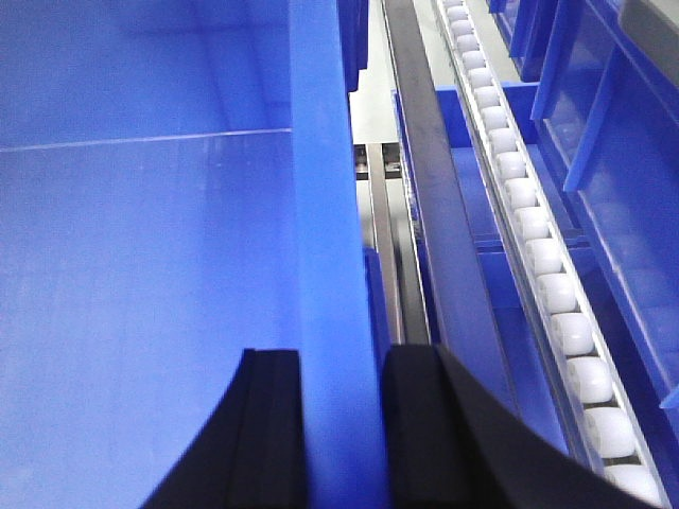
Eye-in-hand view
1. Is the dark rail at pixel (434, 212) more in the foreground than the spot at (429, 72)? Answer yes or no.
yes
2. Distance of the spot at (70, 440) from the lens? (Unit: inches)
10 in
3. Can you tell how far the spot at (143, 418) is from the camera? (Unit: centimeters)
25 cm
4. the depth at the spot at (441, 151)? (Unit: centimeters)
44 cm
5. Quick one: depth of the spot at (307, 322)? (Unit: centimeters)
11 cm
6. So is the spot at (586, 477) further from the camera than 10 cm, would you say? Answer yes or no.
no
